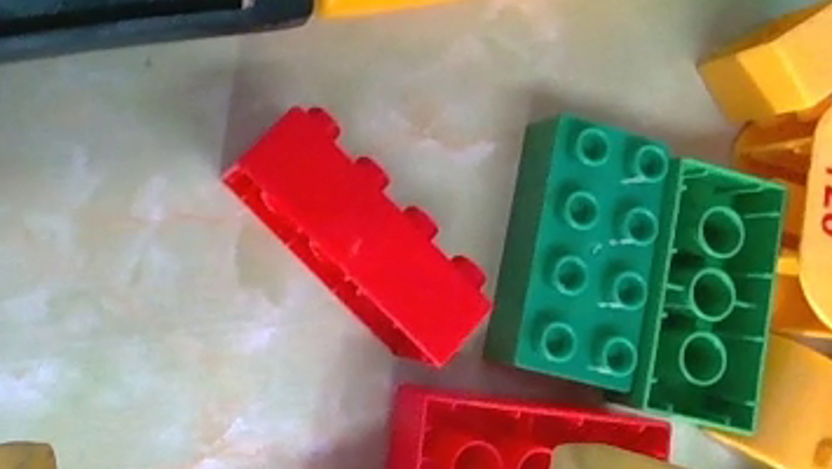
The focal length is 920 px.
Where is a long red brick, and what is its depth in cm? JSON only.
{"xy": [357, 233], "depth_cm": 20.2}
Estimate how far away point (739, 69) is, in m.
0.246
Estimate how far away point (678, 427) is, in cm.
24.6
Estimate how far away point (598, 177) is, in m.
0.229
